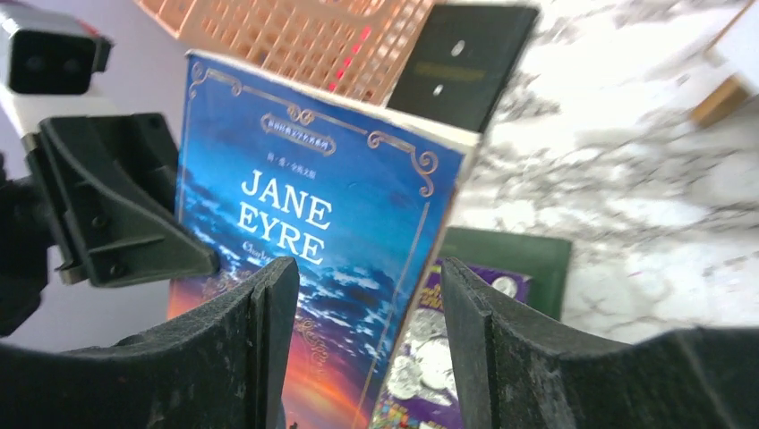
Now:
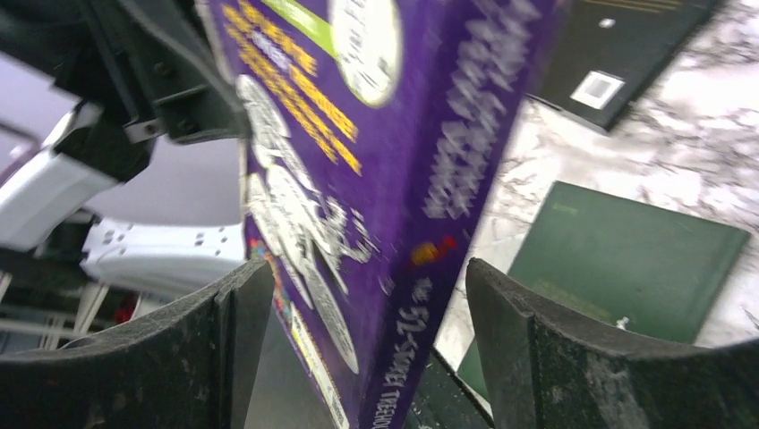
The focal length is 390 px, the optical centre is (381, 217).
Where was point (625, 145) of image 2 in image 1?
[477, 186]
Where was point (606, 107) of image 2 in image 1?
hidden
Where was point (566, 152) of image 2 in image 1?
hidden
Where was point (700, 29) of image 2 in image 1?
[501, 92]
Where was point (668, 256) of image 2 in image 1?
[526, 270]
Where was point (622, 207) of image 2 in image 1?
[487, 238]
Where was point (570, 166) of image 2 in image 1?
hidden
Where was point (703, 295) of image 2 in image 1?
[555, 293]
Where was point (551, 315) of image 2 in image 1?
on the gripper
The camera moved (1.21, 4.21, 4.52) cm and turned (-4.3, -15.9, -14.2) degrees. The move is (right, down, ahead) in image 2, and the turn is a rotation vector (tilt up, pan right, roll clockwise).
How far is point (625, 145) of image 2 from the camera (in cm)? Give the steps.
Match in image 1: (477, 186)
Lens distortion: small
Corrected for the turn = (477, 186) rotated by (4.3, 15.9, 14.2) degrees = (613, 193)
Parallax in y = 193 − 145 = 48 px
Pixels from centre = 193 − 217 = -24 px
Depth = (focal length × move down − pixels from centre × move ahead) / parallax = (390 × 4.21 − (-24) × 4.52) / 48 = (1641.9 − (-108.48)) / 48 = 1750.38 / 48 = 36.5 cm
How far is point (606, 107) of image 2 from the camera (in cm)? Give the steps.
Match in image 1: hidden, so can't triangulate
Estimated depth ≈ 36.5 cm
